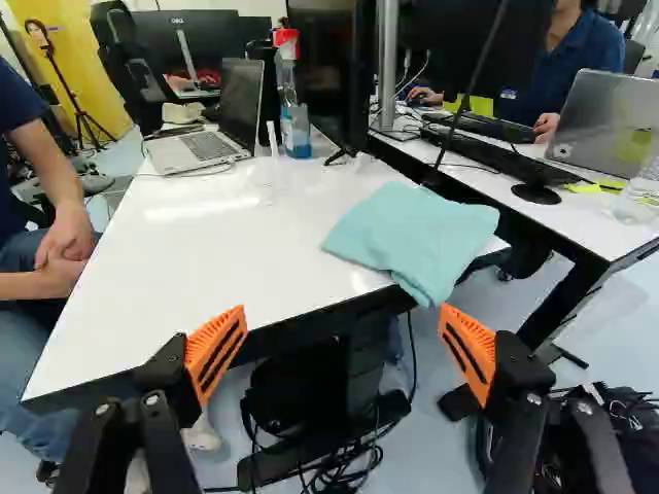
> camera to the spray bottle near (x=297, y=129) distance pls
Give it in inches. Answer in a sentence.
It's roughly 24.8 inches from the lens.
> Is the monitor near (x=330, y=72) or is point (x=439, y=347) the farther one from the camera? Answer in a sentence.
The farther one is point (x=439, y=347).
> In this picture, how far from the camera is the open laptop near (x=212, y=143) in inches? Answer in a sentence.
The depth is 28.7 inches.
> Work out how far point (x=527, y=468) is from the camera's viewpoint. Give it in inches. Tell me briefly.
Roughly 3.1 inches.
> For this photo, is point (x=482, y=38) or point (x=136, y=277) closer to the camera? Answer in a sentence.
Point (x=136, y=277) is closest.
